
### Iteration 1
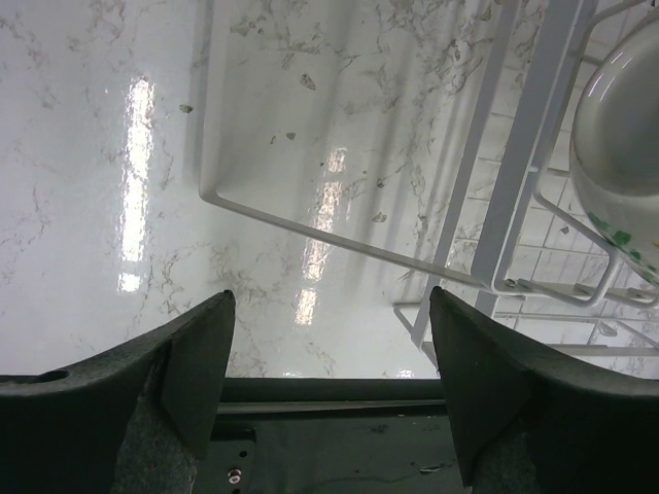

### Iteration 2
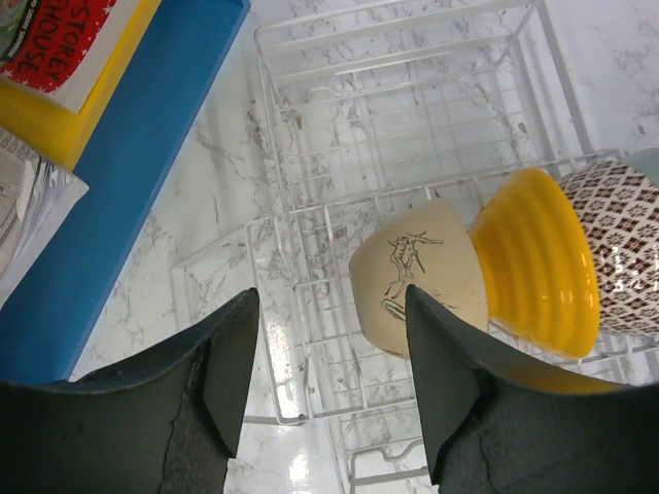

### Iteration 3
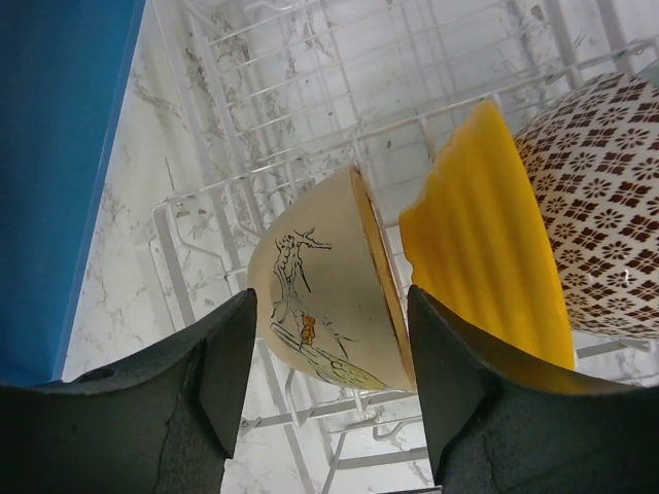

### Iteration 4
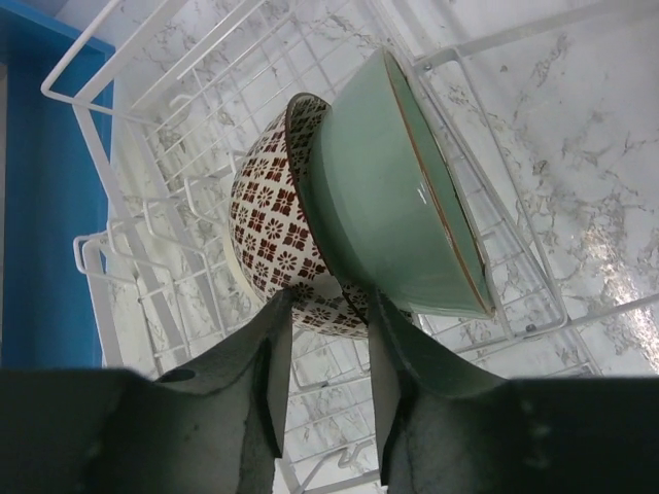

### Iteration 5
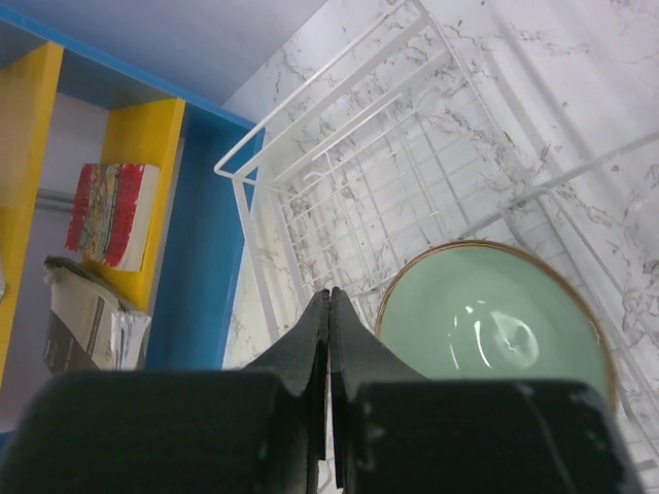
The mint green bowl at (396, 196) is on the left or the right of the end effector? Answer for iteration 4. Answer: right
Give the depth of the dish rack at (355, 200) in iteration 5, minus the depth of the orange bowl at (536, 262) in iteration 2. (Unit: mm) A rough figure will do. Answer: 263
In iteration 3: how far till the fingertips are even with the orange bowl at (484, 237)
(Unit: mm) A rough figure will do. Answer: 10
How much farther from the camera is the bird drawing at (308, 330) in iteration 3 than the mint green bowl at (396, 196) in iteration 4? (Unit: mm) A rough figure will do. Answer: 26
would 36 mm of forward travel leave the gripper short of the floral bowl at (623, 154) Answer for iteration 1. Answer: Nope
